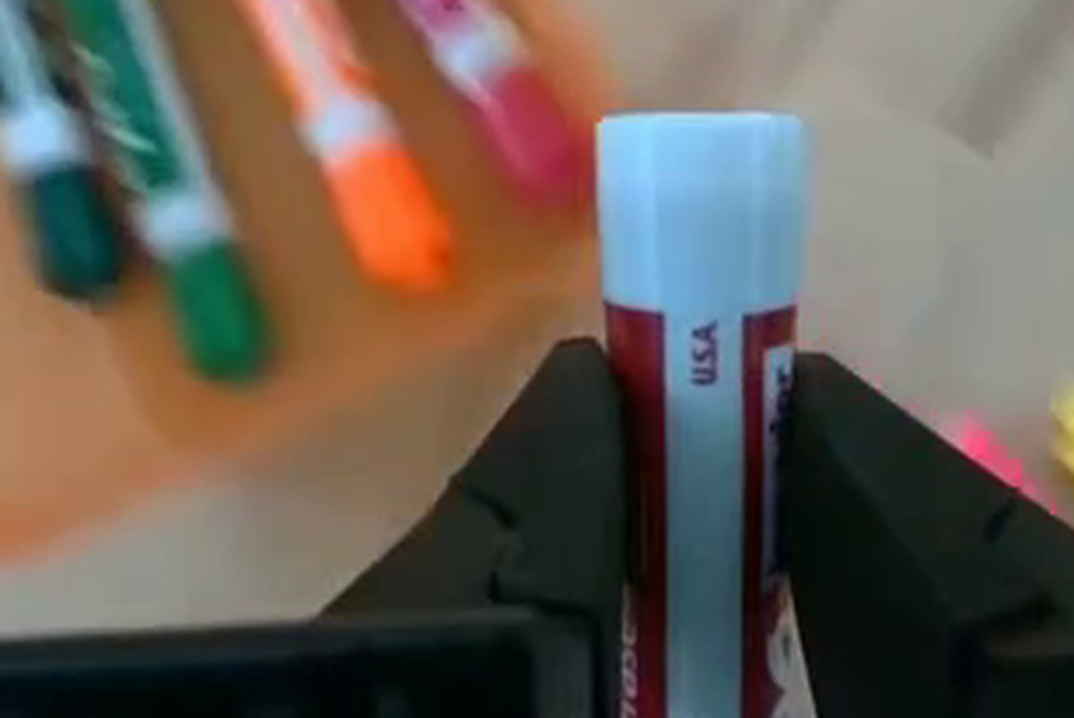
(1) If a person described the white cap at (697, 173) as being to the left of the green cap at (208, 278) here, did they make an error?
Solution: Yes.
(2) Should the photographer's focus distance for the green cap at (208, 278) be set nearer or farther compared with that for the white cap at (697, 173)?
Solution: Farther.
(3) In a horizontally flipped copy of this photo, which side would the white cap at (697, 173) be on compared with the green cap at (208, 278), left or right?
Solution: Left.
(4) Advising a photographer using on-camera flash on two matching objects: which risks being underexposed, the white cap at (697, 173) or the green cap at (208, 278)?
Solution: The green cap.
